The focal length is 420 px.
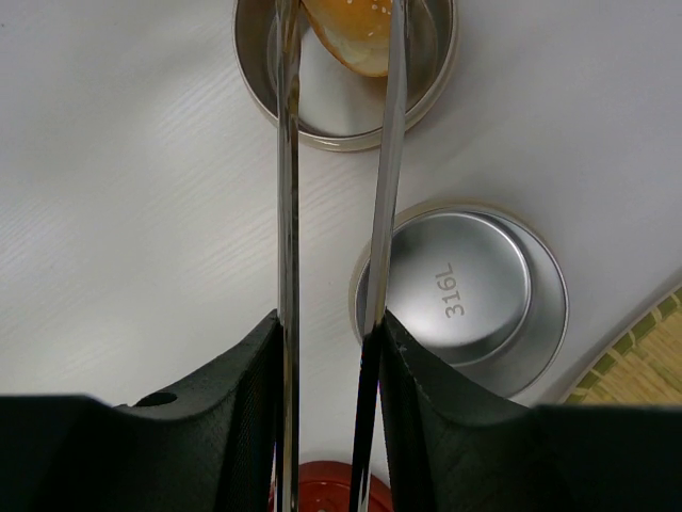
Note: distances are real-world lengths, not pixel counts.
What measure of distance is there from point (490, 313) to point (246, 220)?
0.168m

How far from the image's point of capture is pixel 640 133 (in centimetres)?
23.8

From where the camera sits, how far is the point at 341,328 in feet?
0.926

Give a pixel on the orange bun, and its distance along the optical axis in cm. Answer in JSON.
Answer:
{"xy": [352, 38], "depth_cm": 14.7}

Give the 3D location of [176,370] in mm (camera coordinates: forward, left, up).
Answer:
(305, 121, -81)

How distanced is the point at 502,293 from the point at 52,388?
0.341 meters

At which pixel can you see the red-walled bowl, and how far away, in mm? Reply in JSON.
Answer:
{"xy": [326, 490], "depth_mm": 296}

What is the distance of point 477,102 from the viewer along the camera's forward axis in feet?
0.810

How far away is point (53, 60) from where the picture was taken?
0.911ft

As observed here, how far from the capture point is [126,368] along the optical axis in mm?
310

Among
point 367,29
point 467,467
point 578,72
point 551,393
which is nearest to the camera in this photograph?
point 467,467

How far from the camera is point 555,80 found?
239mm

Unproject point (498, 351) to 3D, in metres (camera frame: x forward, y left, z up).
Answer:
(0.257, -0.097, -0.057)

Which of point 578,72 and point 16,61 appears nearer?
point 578,72

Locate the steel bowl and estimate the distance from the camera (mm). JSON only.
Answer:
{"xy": [501, 321], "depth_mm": 259}

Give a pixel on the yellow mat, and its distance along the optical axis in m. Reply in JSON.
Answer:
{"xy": [640, 352], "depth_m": 0.252}

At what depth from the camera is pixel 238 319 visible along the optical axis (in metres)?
0.291

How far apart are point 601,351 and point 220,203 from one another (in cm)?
26.4

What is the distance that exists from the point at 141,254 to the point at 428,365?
0.257 m

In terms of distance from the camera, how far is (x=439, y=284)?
0.262 meters

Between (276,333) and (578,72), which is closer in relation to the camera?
(276,333)
